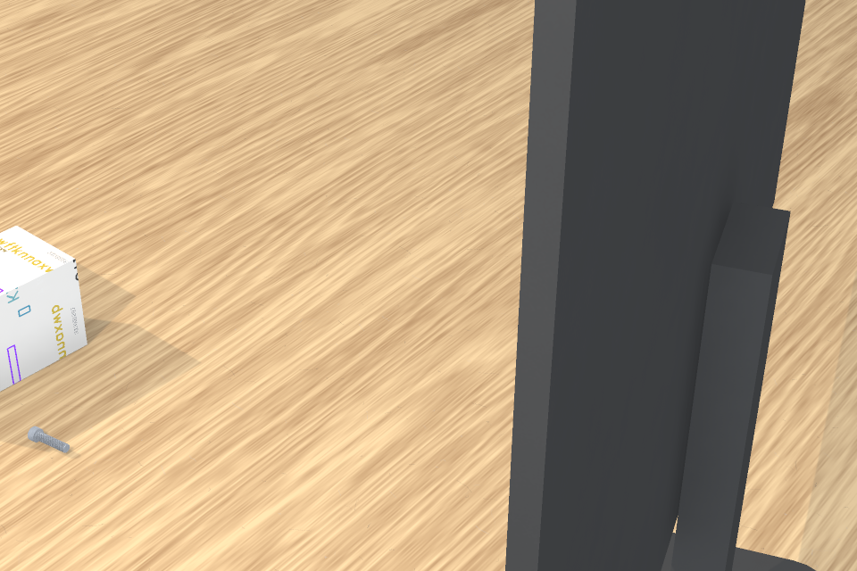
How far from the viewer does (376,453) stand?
0.956 meters

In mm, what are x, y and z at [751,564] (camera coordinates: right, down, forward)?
(184, 159, 861)

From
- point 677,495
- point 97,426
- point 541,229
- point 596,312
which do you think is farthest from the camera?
point 97,426

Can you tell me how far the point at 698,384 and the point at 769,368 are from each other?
0.397m

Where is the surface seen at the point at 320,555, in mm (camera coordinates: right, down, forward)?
(-63, 157, 878)

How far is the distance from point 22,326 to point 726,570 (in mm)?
508

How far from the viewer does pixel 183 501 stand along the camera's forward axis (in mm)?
916

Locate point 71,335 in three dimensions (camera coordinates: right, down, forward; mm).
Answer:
(-245, 34, 1036)

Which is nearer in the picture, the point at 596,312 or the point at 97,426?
the point at 596,312

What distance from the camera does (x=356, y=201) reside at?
1223mm

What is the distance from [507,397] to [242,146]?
0.411 metres

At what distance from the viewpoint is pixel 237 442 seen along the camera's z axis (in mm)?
963

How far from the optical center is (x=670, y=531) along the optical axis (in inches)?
27.41

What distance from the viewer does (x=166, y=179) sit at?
1249 mm

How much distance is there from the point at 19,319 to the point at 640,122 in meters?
0.694

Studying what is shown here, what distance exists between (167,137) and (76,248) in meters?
0.188

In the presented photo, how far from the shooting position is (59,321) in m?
1.022

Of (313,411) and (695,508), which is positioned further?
(313,411)

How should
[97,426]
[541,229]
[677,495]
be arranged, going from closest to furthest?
[541,229], [677,495], [97,426]

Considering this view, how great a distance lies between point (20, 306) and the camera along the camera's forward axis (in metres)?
0.991

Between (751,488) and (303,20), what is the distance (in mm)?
784

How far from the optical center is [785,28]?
30.82 inches

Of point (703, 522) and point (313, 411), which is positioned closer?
point (703, 522)
